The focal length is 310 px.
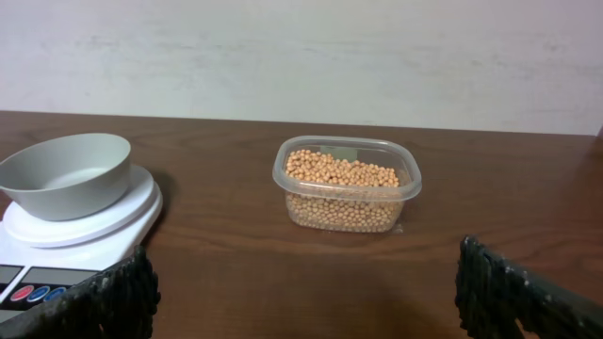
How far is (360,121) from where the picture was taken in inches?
24.65

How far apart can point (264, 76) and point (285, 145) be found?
26.1cm

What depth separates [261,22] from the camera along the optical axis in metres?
0.539

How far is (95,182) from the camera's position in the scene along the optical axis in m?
0.289

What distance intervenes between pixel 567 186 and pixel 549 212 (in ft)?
0.310

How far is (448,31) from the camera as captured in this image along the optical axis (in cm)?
53.3

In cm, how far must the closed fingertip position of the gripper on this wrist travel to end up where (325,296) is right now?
21.0

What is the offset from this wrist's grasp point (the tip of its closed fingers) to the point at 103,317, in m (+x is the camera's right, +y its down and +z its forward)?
(-0.048, 0.002, -0.020)

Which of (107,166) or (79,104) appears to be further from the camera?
(79,104)

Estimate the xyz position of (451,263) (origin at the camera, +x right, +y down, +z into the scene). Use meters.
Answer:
(0.163, 0.102, 0.323)

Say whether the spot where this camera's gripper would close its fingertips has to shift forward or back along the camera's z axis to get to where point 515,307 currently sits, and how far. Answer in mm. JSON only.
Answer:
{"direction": "back", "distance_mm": 29}

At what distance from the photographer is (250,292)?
0.936ft

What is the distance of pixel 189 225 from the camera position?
0.360 metres

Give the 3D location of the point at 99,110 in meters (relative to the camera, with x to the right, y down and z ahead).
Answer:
(-0.418, -0.120, 0.636)

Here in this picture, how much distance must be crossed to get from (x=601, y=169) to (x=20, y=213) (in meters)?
0.809

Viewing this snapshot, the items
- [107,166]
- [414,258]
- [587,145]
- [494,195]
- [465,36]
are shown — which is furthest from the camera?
[587,145]

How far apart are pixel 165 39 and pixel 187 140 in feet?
0.640

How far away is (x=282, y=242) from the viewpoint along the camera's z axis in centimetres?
34.1

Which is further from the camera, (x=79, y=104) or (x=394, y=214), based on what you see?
(x=79, y=104)

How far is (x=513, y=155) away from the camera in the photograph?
0.534m

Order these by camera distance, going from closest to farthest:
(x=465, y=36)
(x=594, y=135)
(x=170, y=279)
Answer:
(x=170, y=279), (x=465, y=36), (x=594, y=135)

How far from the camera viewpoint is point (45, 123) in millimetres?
594

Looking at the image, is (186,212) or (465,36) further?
(465,36)

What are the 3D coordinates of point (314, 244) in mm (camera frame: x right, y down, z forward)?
(17, 85, 341)

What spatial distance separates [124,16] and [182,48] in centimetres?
10.9

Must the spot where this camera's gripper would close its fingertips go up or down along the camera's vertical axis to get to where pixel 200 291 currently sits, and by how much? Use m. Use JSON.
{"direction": "down", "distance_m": 0.081}

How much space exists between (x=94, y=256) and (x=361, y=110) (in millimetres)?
498
